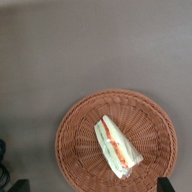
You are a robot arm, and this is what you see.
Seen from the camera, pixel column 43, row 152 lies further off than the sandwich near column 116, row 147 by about 13 centimeters.
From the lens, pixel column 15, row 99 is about 59 centimeters away.
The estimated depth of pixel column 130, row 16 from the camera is 53 centimeters.
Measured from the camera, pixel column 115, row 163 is 45 centimeters away.
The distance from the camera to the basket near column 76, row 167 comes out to 56 centimeters.
